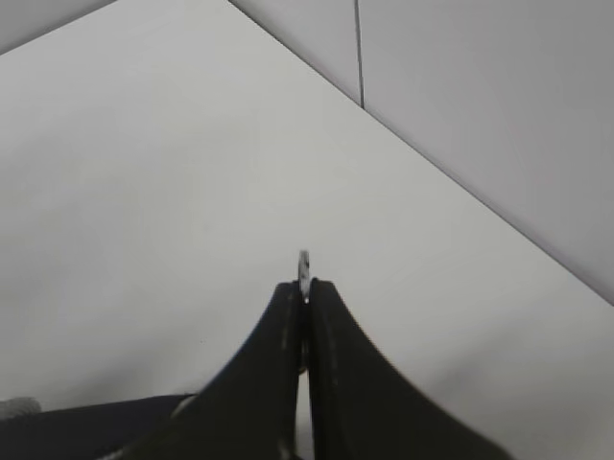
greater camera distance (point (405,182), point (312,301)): point (405,182)
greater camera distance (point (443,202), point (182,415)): point (443,202)
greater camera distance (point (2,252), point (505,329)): point (2,252)
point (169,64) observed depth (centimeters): 56
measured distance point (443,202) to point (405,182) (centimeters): 4
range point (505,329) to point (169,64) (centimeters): 46
